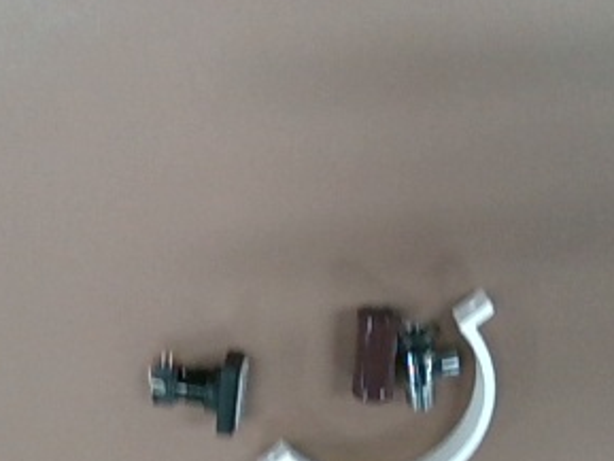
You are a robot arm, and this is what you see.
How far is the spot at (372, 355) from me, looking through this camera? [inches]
21.4 inches
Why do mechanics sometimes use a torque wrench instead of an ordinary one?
A torque wrench lets them tighten a bolt to a specific torque, so it is neither too loose nor too tight.
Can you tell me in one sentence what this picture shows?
A blurry view of a plain brownish surface with a small dark object on the left, a dark red and metallic object on the right, and a curved white piece at the bottom right.
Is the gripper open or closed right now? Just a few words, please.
It looks open.
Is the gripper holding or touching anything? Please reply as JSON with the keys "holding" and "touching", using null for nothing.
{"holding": null, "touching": null}
